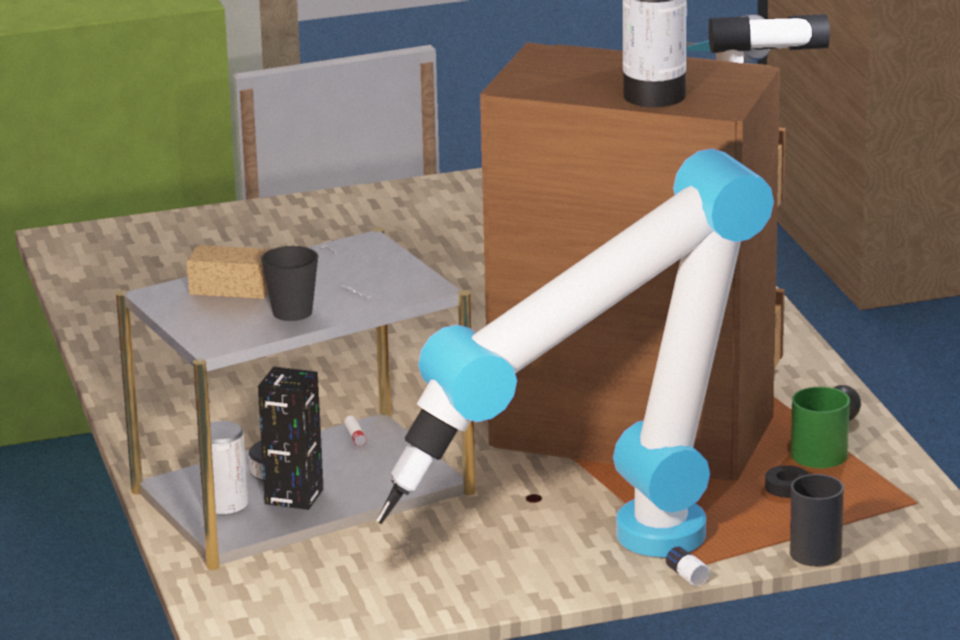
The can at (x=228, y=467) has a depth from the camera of 4.6 meters.
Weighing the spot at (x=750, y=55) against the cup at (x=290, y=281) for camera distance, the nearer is the cup at (x=290, y=281).
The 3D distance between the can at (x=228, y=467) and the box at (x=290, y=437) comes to 0.1 meters.
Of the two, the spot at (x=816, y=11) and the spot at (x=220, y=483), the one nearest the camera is the spot at (x=220, y=483).
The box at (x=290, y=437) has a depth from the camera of 4.6 meters.
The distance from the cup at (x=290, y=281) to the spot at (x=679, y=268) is 0.5 meters.
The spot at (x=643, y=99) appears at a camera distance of 4.6 meters.
